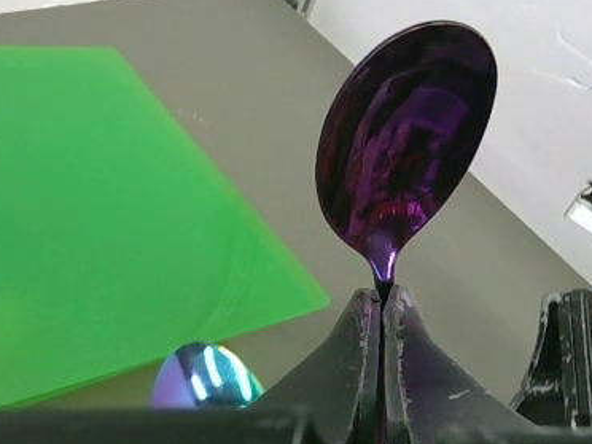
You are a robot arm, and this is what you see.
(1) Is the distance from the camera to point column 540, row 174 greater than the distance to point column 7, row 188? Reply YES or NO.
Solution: YES.
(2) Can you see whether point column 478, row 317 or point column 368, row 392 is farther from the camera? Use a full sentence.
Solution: Given point column 478, row 317 and point column 368, row 392, the farther one from the lens is point column 478, row 317.
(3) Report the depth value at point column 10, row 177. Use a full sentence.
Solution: The photo places point column 10, row 177 at a depth of 36.6 centimeters.
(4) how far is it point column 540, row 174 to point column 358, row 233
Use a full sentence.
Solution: The segment joining point column 540, row 174 and point column 358, row 233 has a length of 51.7 centimeters.
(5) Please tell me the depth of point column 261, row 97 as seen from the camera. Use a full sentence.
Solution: Point column 261, row 97 is at a depth of 57.5 centimeters.
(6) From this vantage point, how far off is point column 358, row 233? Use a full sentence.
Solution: By my estimate, point column 358, row 233 is 13.3 centimeters from the camera.
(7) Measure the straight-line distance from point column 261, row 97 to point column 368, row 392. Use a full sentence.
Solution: Measured point to point, point column 261, row 97 and point column 368, row 392 are 51.0 centimeters apart.
